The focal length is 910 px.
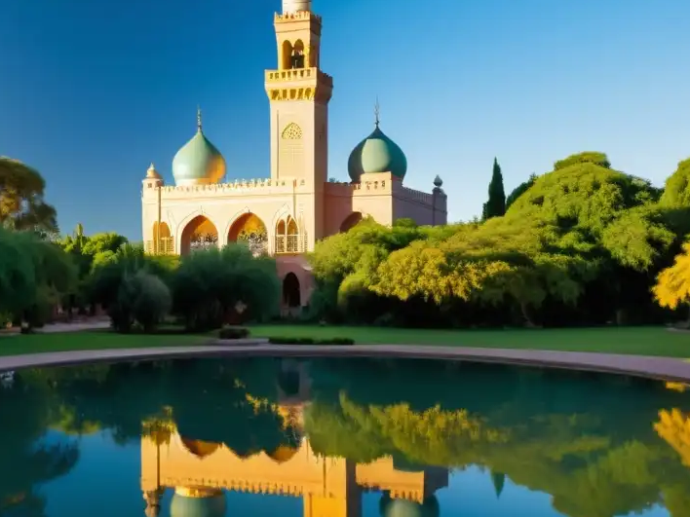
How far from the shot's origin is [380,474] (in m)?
8.57

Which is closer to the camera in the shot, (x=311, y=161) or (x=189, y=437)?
(x=189, y=437)

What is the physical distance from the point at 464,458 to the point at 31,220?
3549cm

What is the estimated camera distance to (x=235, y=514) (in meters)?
7.27

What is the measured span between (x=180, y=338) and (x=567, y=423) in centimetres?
1483

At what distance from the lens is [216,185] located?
4162cm

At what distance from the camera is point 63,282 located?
26447mm

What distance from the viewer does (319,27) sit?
42.6 metres

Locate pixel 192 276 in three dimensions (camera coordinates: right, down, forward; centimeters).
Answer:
(-481, 55, 2846)

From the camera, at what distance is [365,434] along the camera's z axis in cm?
1058

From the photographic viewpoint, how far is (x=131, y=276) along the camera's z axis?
87.7 ft

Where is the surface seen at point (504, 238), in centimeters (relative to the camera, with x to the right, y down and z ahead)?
(520, -68, 2993)

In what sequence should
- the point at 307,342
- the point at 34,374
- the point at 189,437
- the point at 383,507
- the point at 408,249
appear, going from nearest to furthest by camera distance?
the point at 383,507
the point at 189,437
the point at 34,374
the point at 307,342
the point at 408,249

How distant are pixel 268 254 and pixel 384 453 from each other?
29461 millimetres

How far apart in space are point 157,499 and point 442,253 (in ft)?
68.9

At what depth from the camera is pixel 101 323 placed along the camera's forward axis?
33840 mm

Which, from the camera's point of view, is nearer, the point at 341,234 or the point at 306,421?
the point at 306,421

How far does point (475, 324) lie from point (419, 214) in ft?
42.7

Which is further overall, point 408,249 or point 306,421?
point 408,249

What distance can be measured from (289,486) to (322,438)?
2221 millimetres

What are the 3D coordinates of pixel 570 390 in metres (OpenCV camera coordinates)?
(3.49, 2.05, 14.32)

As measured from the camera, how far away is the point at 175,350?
20.2 meters

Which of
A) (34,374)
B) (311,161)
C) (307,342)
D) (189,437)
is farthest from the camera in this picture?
(311,161)
